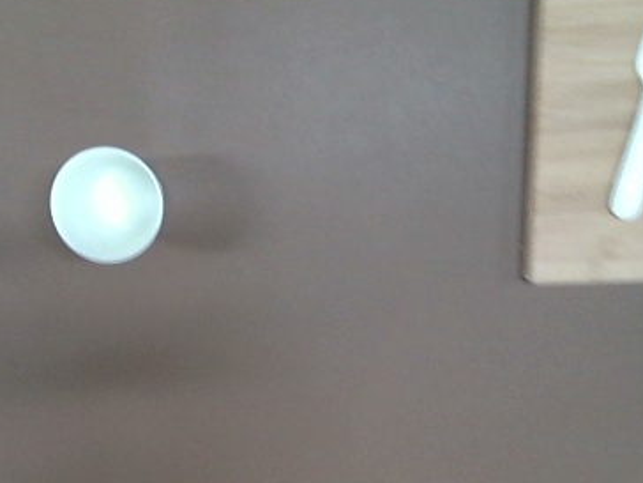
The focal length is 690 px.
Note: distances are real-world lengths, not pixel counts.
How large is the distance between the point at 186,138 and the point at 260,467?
0.28m

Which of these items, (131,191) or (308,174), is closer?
(131,191)

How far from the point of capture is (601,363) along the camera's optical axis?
580mm

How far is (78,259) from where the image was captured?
0.53 m

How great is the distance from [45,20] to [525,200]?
0.39m

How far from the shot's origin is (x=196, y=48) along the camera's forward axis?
0.52 metres

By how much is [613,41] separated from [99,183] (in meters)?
0.38

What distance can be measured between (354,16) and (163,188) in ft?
0.63

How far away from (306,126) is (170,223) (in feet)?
0.43

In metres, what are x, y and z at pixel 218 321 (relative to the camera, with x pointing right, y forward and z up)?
(-0.085, 0.549, -0.065)

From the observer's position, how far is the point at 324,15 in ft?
1.73

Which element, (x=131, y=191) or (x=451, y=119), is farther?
(x=451, y=119)

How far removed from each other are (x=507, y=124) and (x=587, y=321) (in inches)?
6.68

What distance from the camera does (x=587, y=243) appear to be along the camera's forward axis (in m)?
0.55

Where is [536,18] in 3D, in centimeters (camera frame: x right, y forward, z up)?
(15.3, 53.6, 16.1)

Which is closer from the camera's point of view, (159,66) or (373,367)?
(159,66)

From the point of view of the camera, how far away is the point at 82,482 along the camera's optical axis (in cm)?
55.6

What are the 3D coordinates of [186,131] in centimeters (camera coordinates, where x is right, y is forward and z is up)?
(-10.5, 53.0, 8.4)

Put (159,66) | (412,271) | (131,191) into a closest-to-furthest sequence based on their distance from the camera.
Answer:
(131,191), (159,66), (412,271)

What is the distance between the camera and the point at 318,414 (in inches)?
22.28

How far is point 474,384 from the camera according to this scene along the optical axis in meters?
0.57

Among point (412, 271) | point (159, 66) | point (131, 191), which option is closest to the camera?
point (131, 191)

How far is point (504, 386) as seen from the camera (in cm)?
57.6
